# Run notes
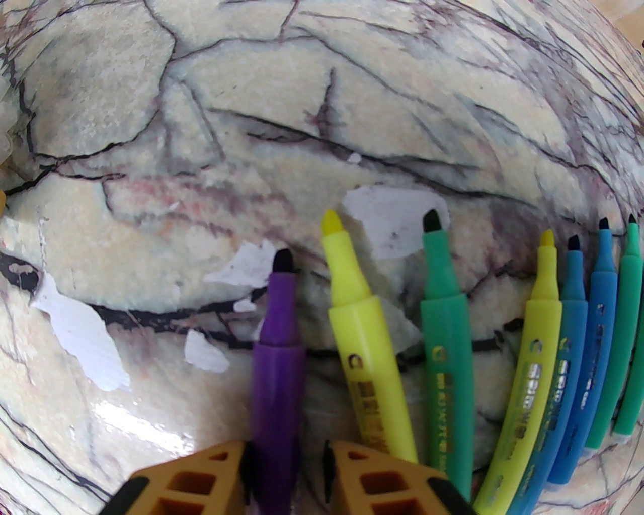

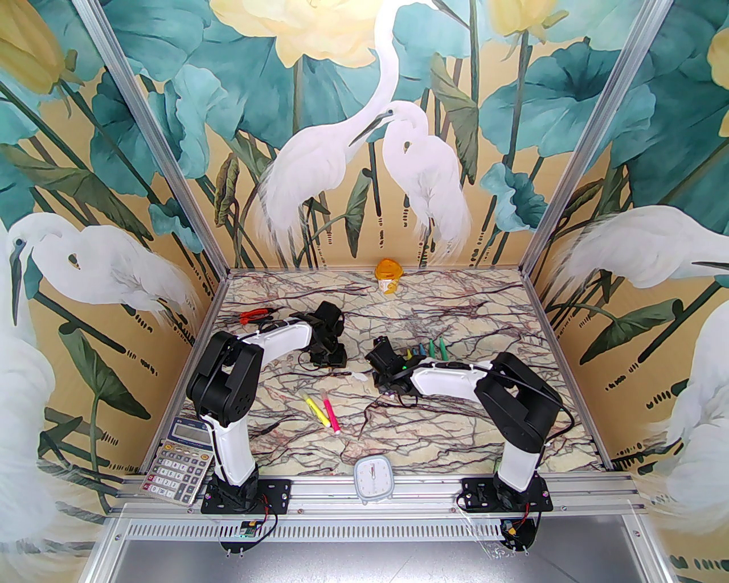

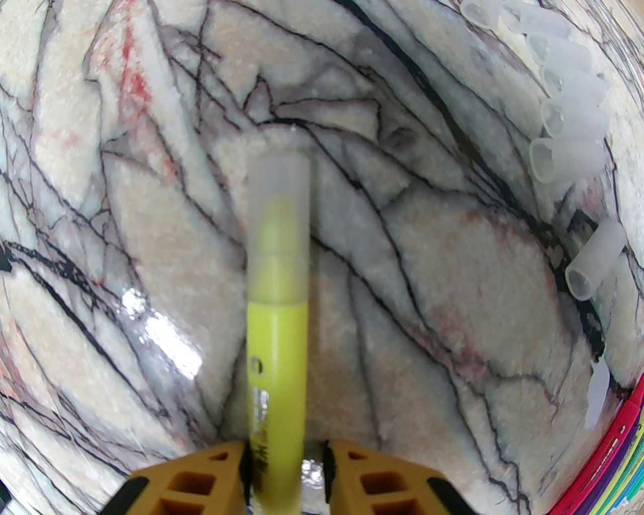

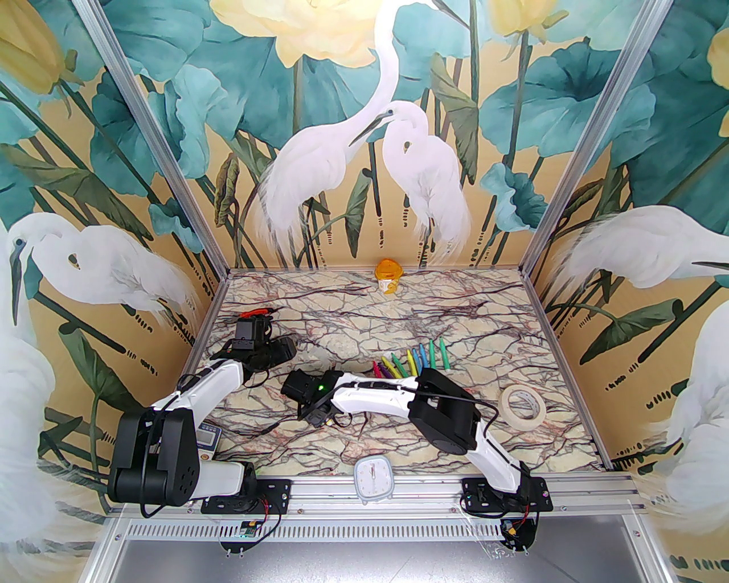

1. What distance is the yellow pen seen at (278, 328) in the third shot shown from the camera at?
About 7.8 centimeters
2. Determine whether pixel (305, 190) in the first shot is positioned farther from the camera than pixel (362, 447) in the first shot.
Yep
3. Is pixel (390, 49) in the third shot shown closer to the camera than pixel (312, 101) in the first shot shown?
Yep
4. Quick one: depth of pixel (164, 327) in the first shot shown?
About 9.9 centimeters
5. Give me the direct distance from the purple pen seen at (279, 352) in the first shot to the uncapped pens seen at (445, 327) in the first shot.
About 4.7 centimeters
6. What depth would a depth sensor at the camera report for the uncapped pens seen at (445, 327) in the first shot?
About 8.8 centimeters
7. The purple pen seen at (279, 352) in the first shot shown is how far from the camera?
About 8.5 centimeters
